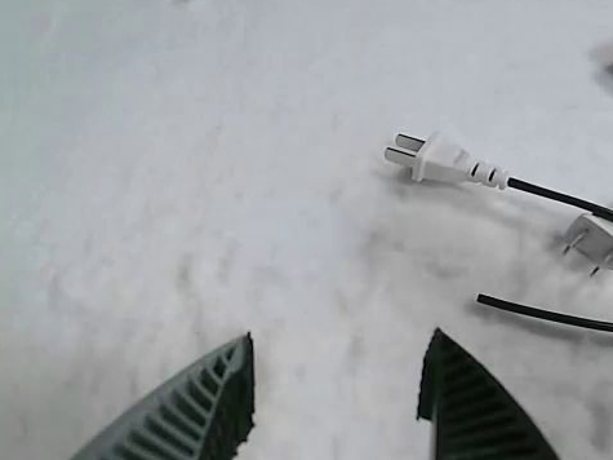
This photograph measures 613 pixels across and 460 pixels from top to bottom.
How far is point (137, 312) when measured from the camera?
0.223m

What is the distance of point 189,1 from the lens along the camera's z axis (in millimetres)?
336

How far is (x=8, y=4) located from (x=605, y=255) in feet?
1.107

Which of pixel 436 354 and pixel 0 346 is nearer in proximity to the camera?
pixel 436 354

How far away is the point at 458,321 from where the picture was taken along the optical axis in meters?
0.220

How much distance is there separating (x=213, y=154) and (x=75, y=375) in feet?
0.374

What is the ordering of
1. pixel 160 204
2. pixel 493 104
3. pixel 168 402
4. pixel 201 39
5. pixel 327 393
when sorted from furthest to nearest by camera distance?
pixel 201 39
pixel 493 104
pixel 160 204
pixel 327 393
pixel 168 402

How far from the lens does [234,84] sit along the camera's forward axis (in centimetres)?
29.6

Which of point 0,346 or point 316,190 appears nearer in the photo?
point 0,346

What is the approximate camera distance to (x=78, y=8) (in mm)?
333

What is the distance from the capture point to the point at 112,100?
0.951ft

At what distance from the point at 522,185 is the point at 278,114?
116 mm

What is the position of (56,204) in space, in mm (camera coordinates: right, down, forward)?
(-110, -11, 253)

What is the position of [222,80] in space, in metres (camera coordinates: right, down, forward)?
(-0.043, -0.076, 0.298)

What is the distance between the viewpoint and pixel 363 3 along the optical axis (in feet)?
1.094

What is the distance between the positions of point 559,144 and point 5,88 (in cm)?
27.2

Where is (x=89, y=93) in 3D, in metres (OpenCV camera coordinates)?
(-0.109, -0.069, 0.293)

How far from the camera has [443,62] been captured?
0.304 meters

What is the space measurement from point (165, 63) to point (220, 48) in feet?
0.098

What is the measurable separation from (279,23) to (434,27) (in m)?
0.084

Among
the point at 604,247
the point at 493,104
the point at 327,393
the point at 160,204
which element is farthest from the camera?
the point at 493,104

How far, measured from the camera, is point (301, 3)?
334 millimetres
